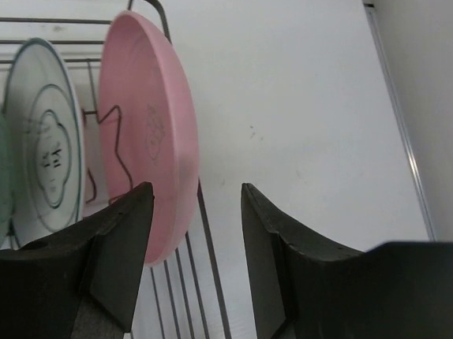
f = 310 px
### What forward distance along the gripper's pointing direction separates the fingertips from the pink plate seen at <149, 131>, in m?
0.10 m

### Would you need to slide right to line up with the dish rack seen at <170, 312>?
nope

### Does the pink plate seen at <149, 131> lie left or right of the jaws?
left

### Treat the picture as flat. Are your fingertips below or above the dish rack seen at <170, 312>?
above

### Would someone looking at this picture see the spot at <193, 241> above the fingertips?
nope

